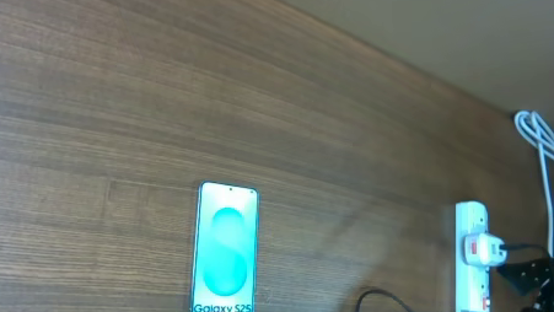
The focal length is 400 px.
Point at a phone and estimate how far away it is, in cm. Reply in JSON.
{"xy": [226, 229], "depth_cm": 43.4}
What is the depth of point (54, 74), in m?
0.375
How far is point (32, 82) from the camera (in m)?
0.364
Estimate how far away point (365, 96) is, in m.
0.589
